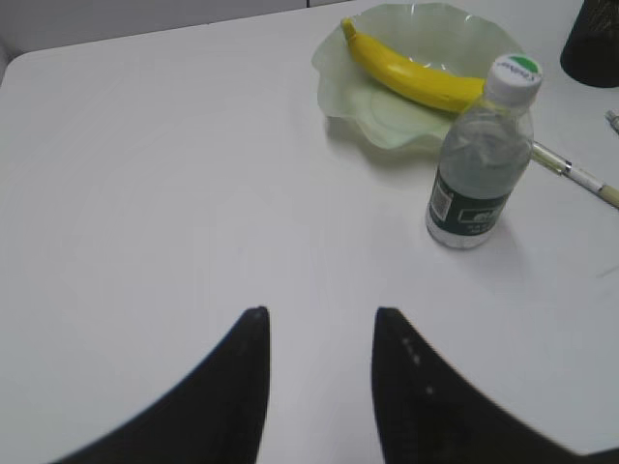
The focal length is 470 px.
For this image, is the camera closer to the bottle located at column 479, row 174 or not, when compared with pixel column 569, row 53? Yes
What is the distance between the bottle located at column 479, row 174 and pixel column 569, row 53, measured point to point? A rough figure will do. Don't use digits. Thirty centimetres
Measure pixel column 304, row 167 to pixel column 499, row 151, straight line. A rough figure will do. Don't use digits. Twenty-one centimetres
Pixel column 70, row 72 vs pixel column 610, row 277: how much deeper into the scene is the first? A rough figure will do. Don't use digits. Twenty centimetres
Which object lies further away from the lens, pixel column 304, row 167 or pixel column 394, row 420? Pixel column 304, row 167
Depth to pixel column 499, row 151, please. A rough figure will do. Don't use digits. Thirty-two centimetres
